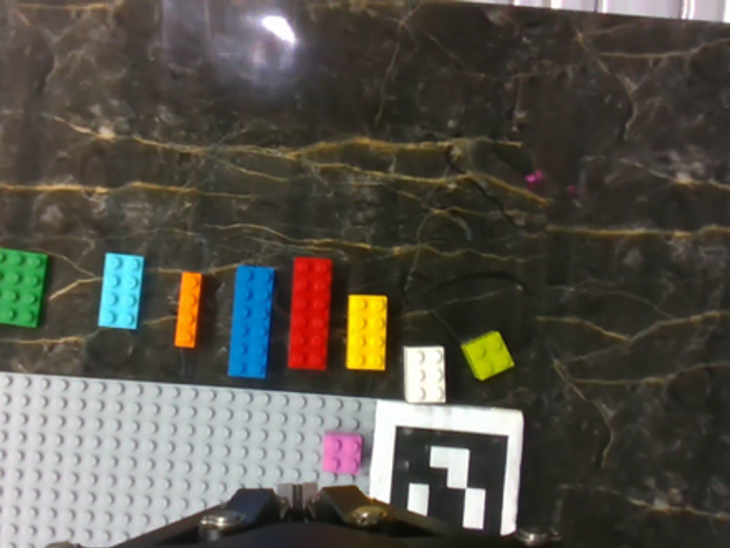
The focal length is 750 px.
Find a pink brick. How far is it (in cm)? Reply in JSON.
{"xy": [343, 451], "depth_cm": 32.6}
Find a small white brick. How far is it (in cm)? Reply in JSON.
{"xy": [424, 373], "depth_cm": 32.5}
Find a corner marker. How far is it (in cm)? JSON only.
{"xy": [447, 472], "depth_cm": 33.0}
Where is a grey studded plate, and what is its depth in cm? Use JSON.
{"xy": [25, 472], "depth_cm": 32.7}
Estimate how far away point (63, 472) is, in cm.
32.7
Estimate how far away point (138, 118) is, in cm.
33.1
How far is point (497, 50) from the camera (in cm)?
33.6
